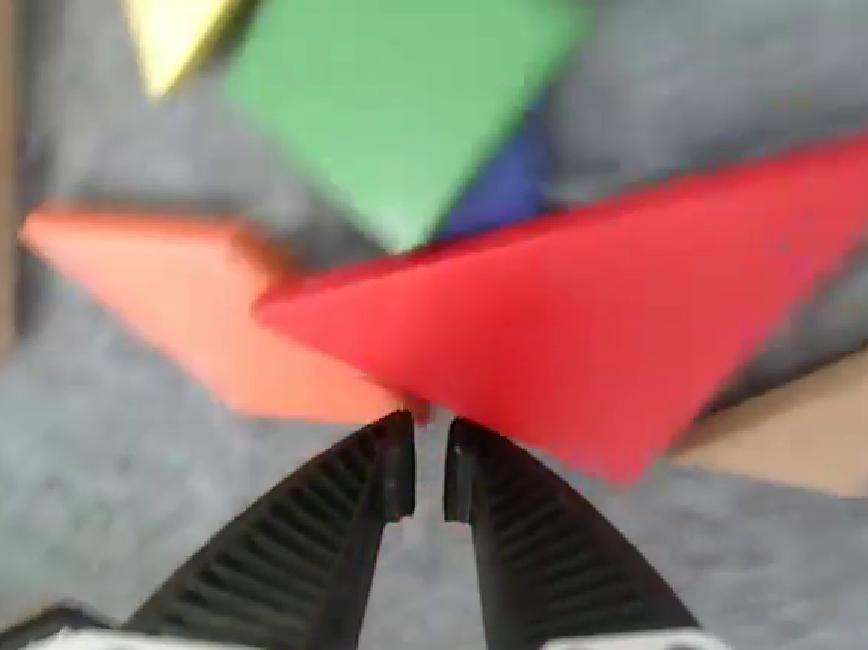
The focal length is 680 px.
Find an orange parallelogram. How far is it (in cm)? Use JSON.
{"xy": [195, 311], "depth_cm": 11.5}
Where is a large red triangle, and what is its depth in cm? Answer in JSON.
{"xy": [619, 320], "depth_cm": 10.2}
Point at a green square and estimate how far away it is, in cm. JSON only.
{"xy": [400, 92], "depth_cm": 9.4}
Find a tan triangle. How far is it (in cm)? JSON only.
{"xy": [815, 424], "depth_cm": 11.7}
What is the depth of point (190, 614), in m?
0.081
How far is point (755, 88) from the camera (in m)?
0.095
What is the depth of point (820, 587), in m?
0.146
